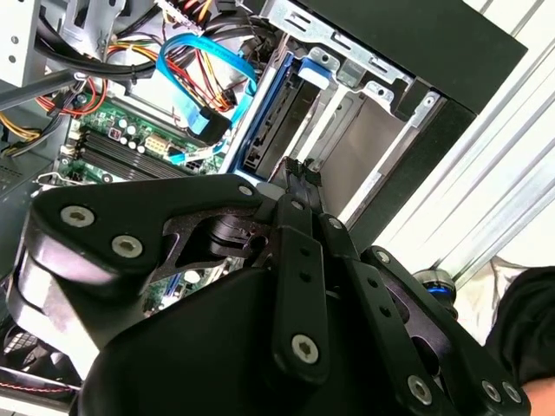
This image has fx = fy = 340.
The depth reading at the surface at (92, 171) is 363 millimetres.
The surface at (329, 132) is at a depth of 357 millimetres.
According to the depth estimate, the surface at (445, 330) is 97 millimetres from the camera.
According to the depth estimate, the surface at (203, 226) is 108 millimetres from the camera.
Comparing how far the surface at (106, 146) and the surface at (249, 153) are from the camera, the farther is the surface at (106, 146).
